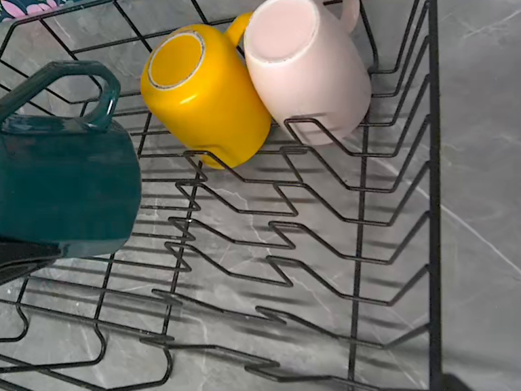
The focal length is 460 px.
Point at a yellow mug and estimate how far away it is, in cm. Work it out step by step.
Pixel: (195, 84)
Endpoints: (190, 26), (216, 156)
Span in the image = sqrt((216 - 190)^2 + (156 - 26)^2) = 133 px
True span: about 10.0 cm
Depth = focal length * true span / span in the image = 460 * 10.0 / 133 = 34.6 cm
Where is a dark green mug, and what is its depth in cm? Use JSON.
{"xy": [37, 180], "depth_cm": 23.9}
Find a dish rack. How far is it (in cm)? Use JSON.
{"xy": [245, 341], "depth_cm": 35.7}
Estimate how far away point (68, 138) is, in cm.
26.0
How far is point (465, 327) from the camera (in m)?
0.293
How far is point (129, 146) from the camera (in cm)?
28.3
